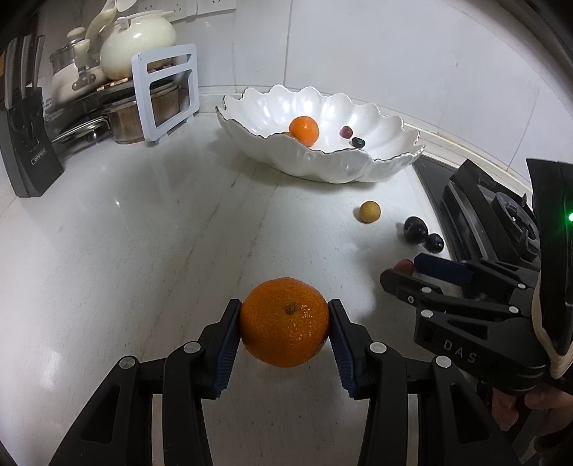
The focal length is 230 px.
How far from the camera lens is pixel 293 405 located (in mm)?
110

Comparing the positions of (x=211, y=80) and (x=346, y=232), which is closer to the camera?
(x=346, y=232)

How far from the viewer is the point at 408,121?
0.391m

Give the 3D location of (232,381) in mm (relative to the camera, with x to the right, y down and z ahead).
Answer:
(-34, 92, 117)

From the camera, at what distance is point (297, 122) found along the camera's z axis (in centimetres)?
28.7

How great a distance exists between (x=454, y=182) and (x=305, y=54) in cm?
35.4

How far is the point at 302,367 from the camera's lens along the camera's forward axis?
128mm

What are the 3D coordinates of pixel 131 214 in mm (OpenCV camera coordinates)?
(-171, -23, 210)

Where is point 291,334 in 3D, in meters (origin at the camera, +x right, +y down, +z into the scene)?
(0.002, 0.043, 0.089)

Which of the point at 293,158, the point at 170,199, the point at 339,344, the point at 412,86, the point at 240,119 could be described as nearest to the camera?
the point at 339,344

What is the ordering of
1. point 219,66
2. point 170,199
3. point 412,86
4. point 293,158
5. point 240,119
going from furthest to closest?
1. point 219,66
2. point 412,86
3. point 240,119
4. point 170,199
5. point 293,158

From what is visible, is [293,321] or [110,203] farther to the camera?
[110,203]

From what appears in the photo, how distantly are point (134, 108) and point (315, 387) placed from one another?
0.450 metres

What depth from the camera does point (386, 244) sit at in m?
0.208

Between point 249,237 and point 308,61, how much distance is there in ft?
1.242

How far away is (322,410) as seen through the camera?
0.108m

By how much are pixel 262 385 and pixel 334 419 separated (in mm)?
51

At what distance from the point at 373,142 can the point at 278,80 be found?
231mm

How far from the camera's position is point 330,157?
19.4 centimetres

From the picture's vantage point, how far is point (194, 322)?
0.141m

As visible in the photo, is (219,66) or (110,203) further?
(219,66)

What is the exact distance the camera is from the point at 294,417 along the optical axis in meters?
0.104

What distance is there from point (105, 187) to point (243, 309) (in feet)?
0.965
